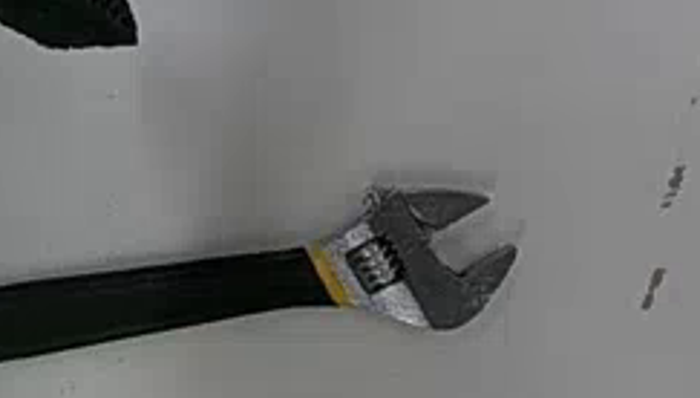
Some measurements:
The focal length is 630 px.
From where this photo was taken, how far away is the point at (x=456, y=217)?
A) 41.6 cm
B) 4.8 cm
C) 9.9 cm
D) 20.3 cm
D
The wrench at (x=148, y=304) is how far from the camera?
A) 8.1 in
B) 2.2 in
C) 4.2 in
A
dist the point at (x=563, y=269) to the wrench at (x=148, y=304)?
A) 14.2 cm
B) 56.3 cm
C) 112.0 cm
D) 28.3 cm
A
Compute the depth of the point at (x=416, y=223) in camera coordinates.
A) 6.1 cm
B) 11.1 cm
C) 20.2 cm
C
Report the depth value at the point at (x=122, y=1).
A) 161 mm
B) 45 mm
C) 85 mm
A
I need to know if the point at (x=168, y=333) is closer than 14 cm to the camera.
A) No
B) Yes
A
